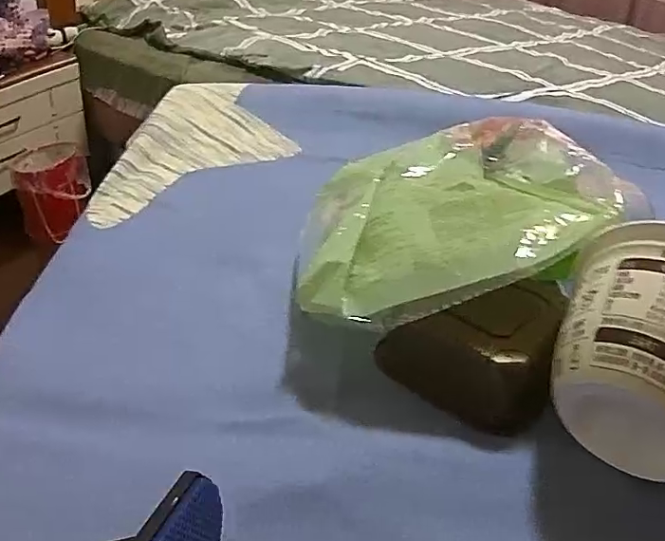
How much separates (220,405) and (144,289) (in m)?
0.089

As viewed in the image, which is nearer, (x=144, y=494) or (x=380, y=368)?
(x=144, y=494)

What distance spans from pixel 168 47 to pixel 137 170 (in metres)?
1.346

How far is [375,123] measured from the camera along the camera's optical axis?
42.3 cm

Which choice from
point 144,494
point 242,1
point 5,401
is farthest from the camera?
point 242,1

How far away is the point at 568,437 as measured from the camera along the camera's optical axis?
20.0 centimetres

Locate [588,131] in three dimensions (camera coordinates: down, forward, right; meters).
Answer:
(-0.111, 0.410, 0.193)

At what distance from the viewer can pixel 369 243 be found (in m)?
0.236

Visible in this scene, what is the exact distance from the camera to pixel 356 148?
40.1 cm

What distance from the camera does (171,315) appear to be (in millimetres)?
262

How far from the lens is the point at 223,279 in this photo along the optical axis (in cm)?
28.3

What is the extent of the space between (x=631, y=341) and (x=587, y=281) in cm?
3.6

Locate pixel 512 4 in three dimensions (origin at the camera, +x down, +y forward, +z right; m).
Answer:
(-1.179, 2.270, 0.733)

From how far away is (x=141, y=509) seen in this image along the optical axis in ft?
0.587

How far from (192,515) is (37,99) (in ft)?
6.414

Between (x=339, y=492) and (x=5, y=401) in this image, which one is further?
(x=5, y=401)

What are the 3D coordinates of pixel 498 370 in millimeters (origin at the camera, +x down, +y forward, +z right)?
(35, 197, 58)

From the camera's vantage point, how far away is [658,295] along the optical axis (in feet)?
0.509

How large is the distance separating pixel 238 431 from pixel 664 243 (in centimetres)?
16.2

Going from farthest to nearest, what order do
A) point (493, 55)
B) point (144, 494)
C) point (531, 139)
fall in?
point (493, 55), point (531, 139), point (144, 494)

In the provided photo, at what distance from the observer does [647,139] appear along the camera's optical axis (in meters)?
0.405

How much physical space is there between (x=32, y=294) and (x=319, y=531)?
0.198 metres

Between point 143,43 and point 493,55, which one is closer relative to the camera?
point 493,55
